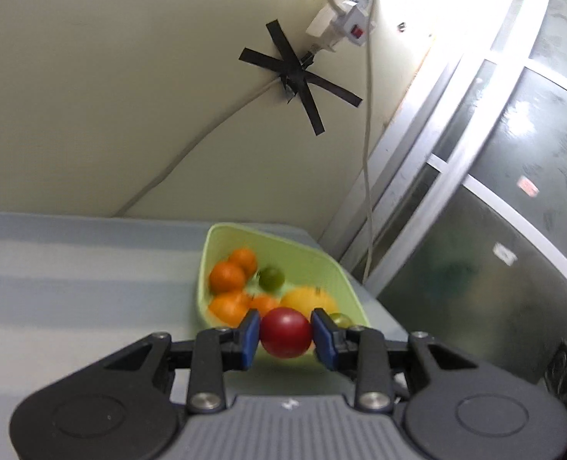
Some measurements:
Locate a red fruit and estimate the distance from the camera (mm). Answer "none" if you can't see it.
(x=286, y=332), 132 mm

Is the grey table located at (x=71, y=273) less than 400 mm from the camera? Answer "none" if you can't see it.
Yes

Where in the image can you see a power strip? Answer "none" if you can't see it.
(x=341, y=20)

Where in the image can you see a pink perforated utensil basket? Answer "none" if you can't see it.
none

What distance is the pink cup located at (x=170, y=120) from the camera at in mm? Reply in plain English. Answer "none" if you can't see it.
none

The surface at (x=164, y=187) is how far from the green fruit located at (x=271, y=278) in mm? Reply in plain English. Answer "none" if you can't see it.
Around 197 mm, point to point.

